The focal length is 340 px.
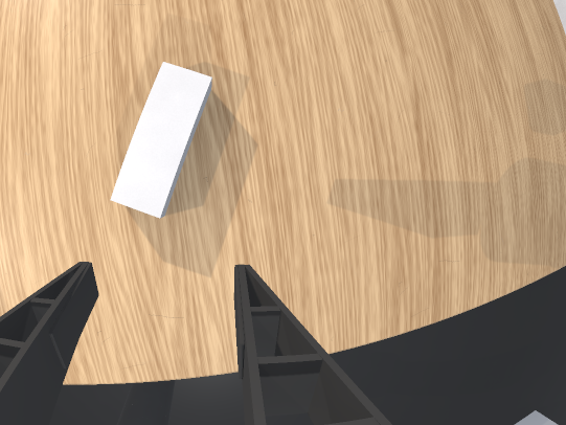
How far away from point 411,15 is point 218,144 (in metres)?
0.186

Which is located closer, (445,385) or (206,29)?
(206,29)

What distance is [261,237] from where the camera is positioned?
21.1cm

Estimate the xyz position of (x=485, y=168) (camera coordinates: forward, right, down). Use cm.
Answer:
(25.1, 16.9, -3.5)

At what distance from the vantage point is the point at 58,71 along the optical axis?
0.578 ft

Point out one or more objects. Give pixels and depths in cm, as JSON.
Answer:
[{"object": "block", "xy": [162, 139], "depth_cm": 17.4}]

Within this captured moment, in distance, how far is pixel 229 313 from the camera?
20.9 centimetres

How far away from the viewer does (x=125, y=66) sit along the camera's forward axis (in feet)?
0.612

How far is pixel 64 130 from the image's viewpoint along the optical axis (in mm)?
180

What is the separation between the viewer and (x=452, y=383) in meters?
1.261

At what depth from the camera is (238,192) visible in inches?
8.14

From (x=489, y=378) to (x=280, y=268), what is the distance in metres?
1.671

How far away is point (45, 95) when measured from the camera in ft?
0.575

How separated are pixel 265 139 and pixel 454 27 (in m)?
0.198

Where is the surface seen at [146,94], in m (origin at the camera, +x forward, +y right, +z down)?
(0.191, -0.082, -0.073)

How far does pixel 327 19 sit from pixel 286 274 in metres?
0.177
